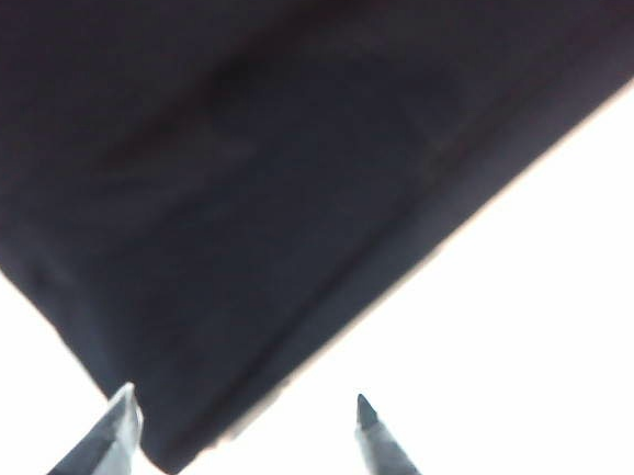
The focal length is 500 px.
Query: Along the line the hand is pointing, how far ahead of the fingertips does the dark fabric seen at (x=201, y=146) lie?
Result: 10.3 centimeters.
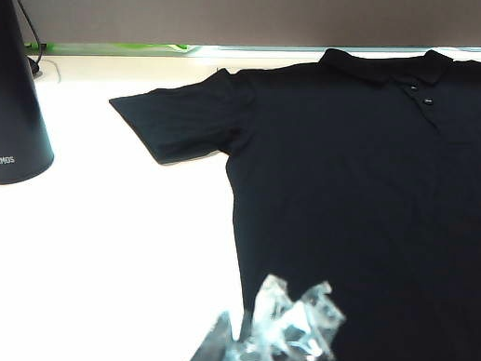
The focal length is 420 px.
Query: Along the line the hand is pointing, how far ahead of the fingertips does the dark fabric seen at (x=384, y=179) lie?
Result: 26.7 centimeters.
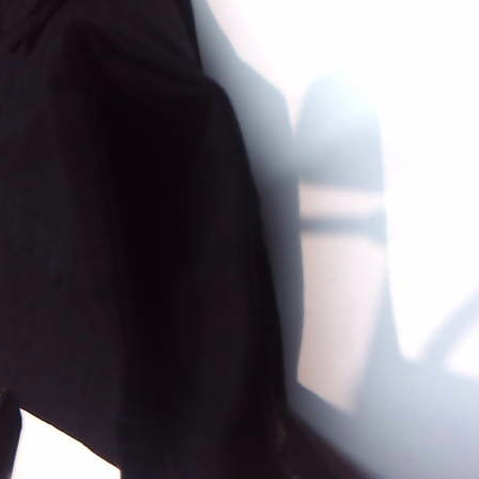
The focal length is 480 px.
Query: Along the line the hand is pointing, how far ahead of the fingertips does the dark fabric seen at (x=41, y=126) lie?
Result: 15.5 centimeters.
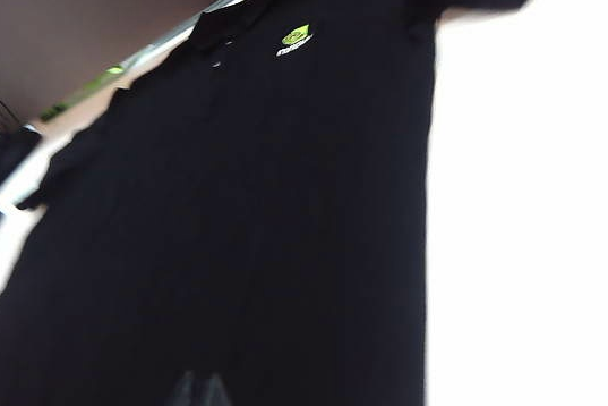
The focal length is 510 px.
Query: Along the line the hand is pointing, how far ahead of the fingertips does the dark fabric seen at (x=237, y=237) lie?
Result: 21.4 centimeters.
